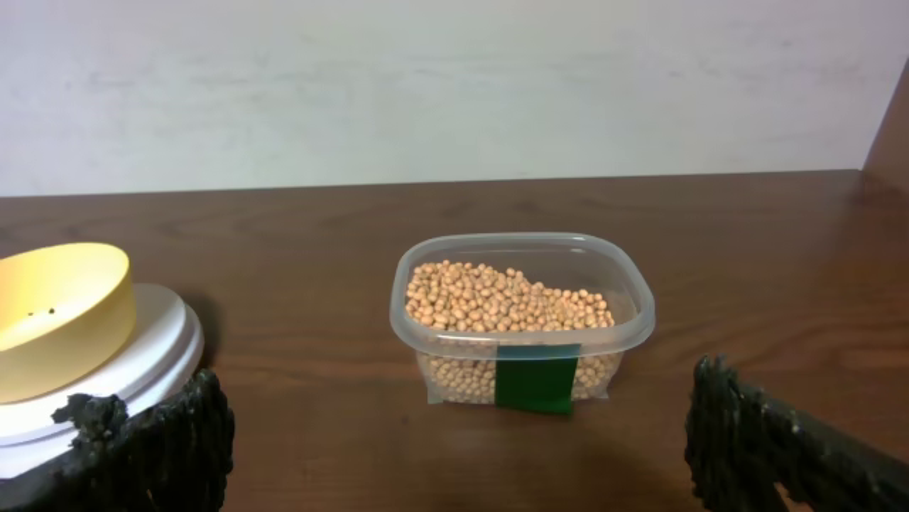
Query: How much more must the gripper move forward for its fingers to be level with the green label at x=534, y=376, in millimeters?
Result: approx. 140 millimeters
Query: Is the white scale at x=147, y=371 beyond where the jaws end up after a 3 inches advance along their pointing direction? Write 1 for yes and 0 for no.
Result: 1
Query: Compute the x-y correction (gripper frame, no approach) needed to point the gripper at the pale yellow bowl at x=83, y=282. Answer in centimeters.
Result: 26.0 centimeters left; 8.1 centimeters down
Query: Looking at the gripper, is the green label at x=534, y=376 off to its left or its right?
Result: right
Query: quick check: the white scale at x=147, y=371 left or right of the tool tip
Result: left
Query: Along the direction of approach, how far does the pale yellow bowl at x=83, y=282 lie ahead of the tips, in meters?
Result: approx. 0.211 meters
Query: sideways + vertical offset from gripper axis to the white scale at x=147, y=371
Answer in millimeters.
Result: 189 millimeters left; 113 millimeters down
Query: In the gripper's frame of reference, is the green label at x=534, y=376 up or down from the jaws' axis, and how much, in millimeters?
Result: 103 millimeters down
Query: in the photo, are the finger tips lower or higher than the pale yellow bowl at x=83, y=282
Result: lower
